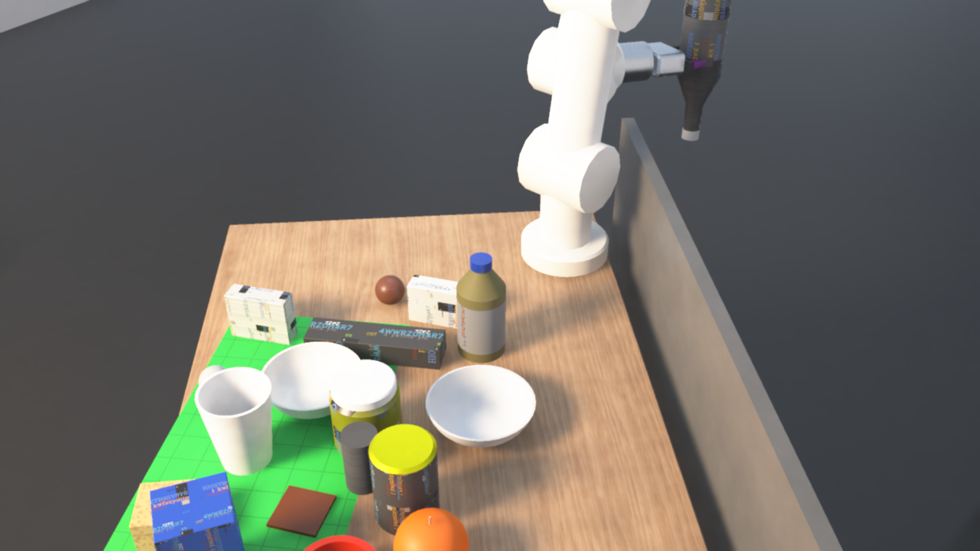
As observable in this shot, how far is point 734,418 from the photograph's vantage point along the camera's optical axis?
3.390 feet

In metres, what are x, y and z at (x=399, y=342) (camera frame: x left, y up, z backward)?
(0.124, -0.091, -1.259)

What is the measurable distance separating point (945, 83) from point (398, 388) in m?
3.558

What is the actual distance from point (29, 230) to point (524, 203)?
159.6cm

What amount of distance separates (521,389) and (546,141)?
1.301ft

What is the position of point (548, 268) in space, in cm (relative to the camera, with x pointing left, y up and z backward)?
(-9.1, 1.0, -143.6)

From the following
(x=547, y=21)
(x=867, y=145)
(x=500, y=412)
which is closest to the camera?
(x=500, y=412)

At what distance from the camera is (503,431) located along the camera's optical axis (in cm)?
116.4

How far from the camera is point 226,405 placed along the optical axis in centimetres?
111.9

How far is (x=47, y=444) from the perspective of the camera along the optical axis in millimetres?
2186

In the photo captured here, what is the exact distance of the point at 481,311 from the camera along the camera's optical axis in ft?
4.015

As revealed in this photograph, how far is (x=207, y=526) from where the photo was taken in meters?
0.900

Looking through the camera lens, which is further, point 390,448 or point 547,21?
point 547,21

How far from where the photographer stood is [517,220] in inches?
62.21

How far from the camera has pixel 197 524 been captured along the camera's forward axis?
2.961 ft

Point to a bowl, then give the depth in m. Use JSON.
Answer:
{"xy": [305, 377], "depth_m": 1.242}

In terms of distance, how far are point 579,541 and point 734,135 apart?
8.941 ft

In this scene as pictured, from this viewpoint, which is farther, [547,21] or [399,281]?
[547,21]

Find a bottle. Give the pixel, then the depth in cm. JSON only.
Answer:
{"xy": [697, 47], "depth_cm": 155.4}
